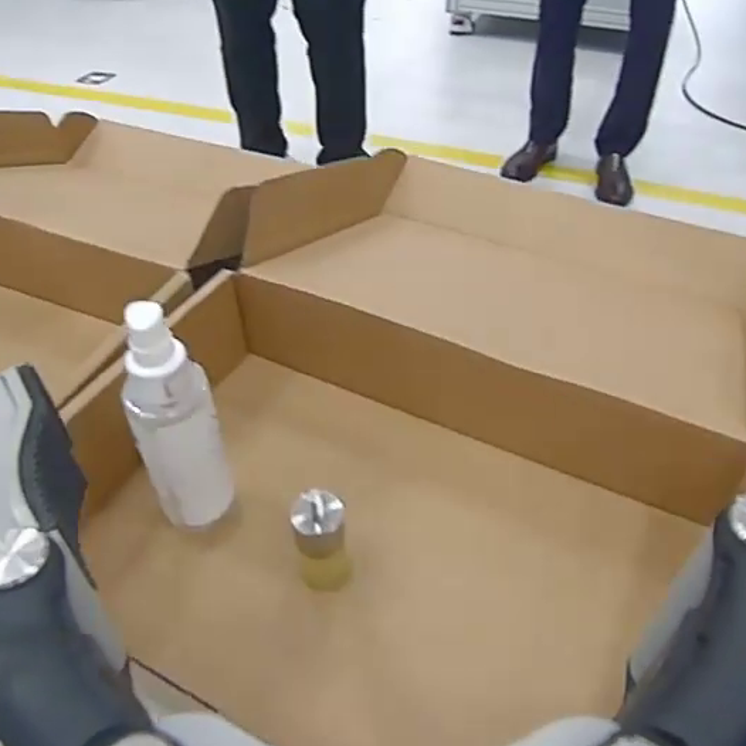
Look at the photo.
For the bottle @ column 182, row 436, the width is 3.8 centimeters.
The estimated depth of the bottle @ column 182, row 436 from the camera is 31.6 centimeters.
